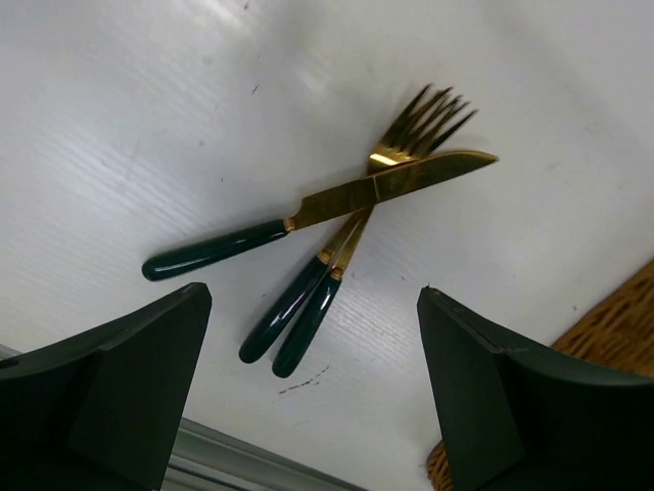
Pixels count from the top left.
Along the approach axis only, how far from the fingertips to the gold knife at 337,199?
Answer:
7.2 cm.
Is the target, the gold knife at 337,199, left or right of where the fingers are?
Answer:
Right.
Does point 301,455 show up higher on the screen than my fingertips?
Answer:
No.
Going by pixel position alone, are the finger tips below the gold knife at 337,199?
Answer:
Yes.
